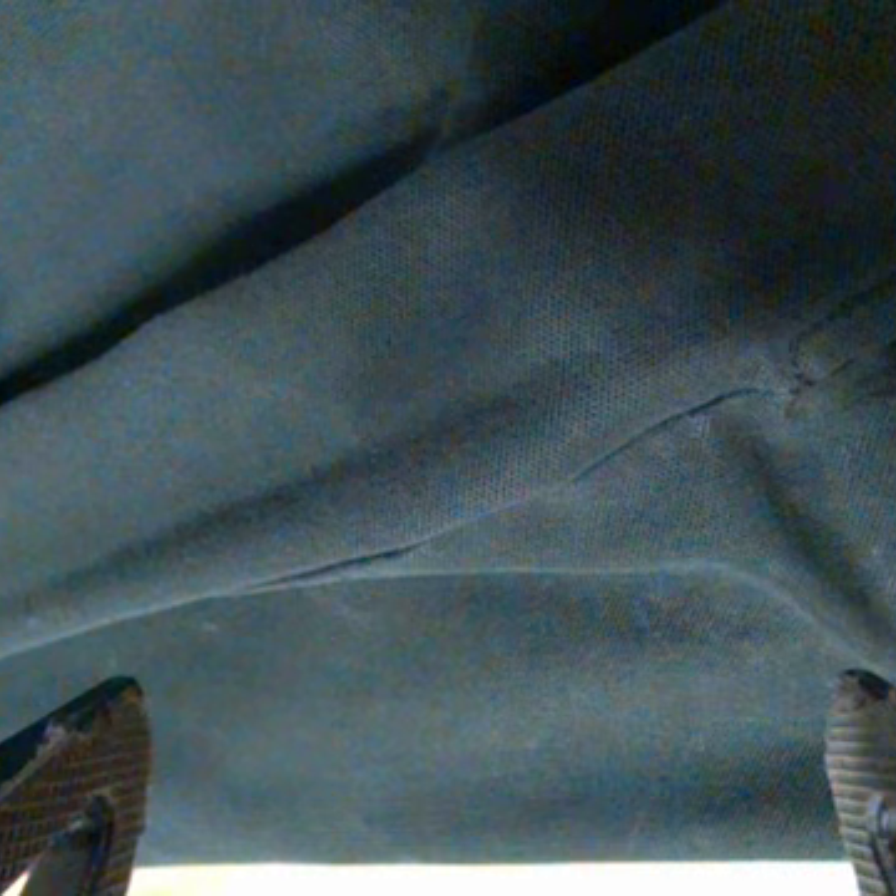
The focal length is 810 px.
Input: How far must the end effector move forward until its tips are level with the fabric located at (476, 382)? (in inches) A rough figure will do. Tell me briefly.
Output: About 2 inches, forward only.
Input: How much higher or lower than the tool line is the fabric, as seen by the wrist camera? (in inches) A rough figure will do. Tell me briefly.
Output: Go 1 inch up.
